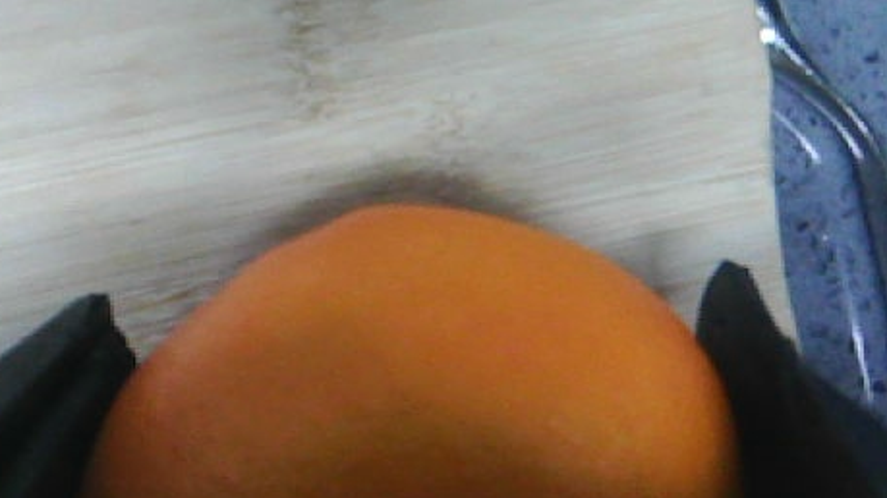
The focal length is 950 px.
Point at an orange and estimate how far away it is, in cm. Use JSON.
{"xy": [431, 406], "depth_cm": 8.6}
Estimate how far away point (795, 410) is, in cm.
9.2
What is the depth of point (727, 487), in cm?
9.4
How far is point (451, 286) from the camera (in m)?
0.095
